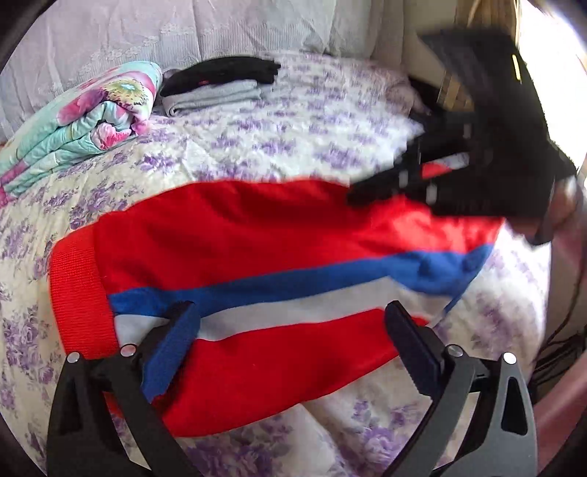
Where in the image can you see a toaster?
Toaster not found
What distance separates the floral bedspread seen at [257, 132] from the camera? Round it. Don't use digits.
Thirty-two centimetres
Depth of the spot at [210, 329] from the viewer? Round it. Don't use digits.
Eleven centimetres
